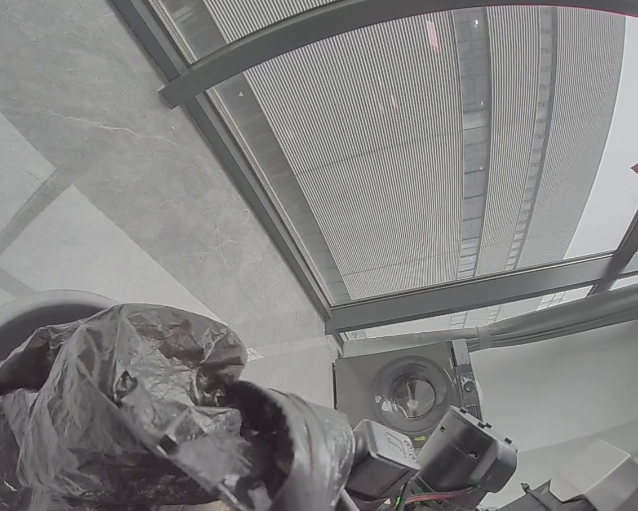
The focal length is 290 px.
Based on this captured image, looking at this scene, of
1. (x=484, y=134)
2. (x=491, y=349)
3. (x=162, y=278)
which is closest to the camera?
(x=162, y=278)

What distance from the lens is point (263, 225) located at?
1066 millimetres

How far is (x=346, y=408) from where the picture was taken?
147.1 cm

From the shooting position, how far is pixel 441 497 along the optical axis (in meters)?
0.136

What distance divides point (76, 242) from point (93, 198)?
8.8 centimetres

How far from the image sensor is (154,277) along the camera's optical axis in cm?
51.7

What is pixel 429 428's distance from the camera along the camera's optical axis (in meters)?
1.277

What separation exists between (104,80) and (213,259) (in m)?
0.485

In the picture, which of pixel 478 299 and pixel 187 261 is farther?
pixel 478 299

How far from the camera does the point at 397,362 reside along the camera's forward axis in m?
1.531

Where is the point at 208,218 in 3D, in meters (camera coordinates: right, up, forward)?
(-0.288, 0.103, 0.740)

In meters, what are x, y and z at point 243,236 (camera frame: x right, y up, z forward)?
(-0.236, 0.065, 0.909)

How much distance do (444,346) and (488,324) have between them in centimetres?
42.2

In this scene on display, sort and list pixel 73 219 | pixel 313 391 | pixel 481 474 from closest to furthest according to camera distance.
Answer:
pixel 481 474
pixel 73 219
pixel 313 391

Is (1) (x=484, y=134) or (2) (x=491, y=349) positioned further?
(2) (x=491, y=349)

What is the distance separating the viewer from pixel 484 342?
161.7cm

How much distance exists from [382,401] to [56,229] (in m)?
1.572

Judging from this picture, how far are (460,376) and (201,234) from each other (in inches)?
55.53

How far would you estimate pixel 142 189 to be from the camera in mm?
536

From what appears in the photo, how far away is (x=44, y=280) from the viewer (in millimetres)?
309

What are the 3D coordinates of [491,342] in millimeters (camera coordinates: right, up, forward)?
(1080, -500, 1617)

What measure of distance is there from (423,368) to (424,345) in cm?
13.1

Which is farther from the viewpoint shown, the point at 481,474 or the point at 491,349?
the point at 491,349
